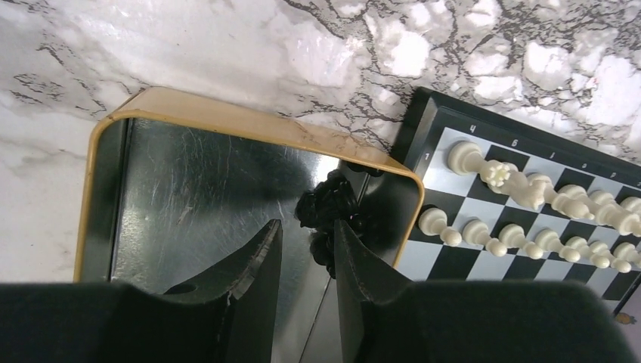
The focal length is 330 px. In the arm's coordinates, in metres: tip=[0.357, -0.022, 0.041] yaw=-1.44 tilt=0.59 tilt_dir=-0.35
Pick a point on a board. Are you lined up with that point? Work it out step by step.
Board: pixel (444, 122)
Where the gripper would land: (297, 210)
Offset right in the picture: about 0.071 m
Offset up in the picture: about 0.042 m
Picture right, in the arm's axes = (cos(yaw), sin(yaw)) = (cos(-1.44), sin(-1.44)) = (0.130, -0.991)
Picture up, in the arm's axes = (-sin(yaw), cos(yaw)) = (0.991, 0.130)
Move = offset right * picture right + offset up * picture up = 0.071 * (0.130, -0.991) + 0.042 * (0.991, 0.130) = (0.051, -0.065) m
New position = tip + move = (0.357, -0.022) + (0.051, -0.065) = (0.408, -0.087) m
Length of the move = sqrt(0.051^2 + (-0.065)^2) = 0.083 m
Lined up (within 0.02 m)? 0.083 >= 0.02, so no
